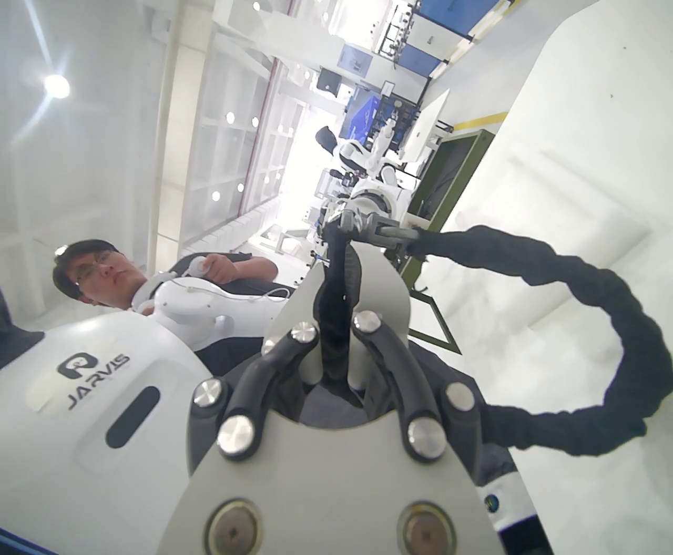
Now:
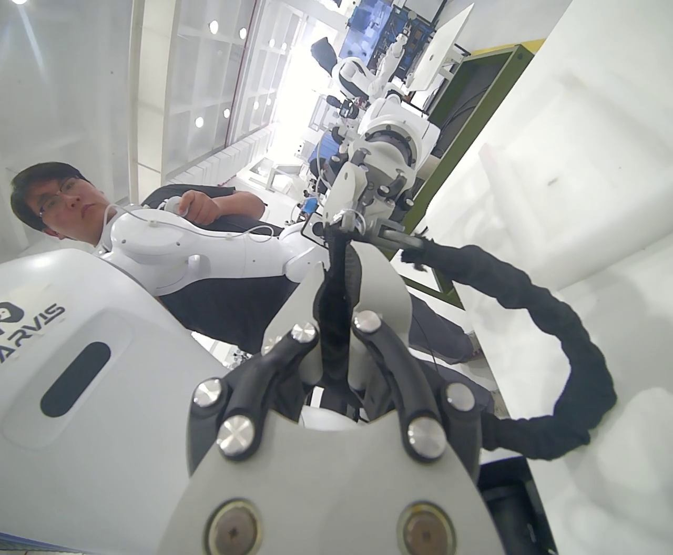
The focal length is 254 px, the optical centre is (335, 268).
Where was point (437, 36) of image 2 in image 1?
[421, 116]
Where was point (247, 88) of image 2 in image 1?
[258, 166]
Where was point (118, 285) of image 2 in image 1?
[166, 340]
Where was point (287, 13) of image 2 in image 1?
[292, 104]
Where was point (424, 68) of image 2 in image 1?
[413, 143]
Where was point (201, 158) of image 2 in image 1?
[216, 227]
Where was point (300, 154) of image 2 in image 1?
[307, 219]
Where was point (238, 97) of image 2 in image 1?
[251, 174]
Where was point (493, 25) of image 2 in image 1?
[469, 102]
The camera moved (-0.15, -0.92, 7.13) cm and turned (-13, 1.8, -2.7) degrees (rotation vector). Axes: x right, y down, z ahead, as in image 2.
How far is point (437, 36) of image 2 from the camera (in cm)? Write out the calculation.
In image 1: (421, 116)
Lens distortion: too large to triangulate
Estimated depth ≈ 211.1 cm
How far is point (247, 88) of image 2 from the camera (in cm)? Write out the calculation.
In image 1: (258, 166)
Lens distortion: too large to triangulate
Estimated depth ≈ 530.2 cm
